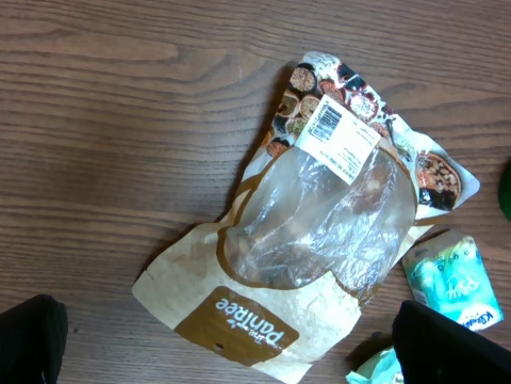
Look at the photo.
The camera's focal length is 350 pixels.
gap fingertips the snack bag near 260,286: 13.3 centimeters
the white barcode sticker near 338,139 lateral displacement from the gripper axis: Right 7.1 centimeters
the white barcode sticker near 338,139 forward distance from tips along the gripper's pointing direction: 14.3 centimeters
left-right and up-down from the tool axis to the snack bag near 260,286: Right 2.2 centimeters / down 8.0 centimeters
